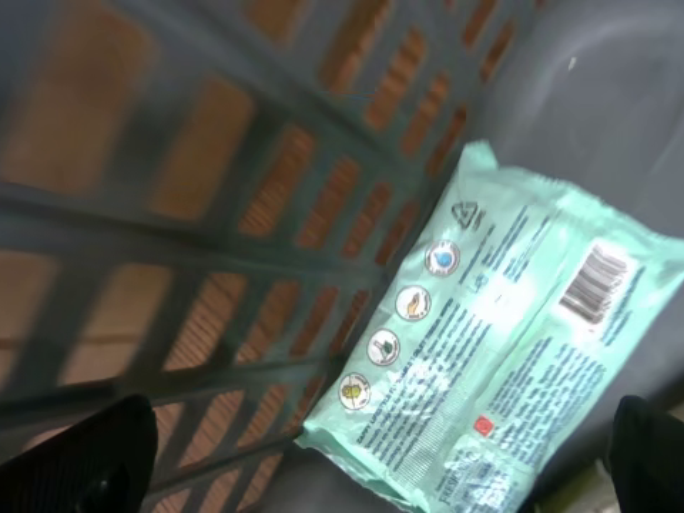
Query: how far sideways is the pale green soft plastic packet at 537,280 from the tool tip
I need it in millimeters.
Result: right by 53 mm
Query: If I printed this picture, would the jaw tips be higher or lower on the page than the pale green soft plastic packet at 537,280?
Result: lower
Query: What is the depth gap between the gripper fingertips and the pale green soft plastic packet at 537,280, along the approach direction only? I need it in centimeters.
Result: 6.2 cm
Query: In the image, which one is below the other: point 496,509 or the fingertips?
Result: point 496,509
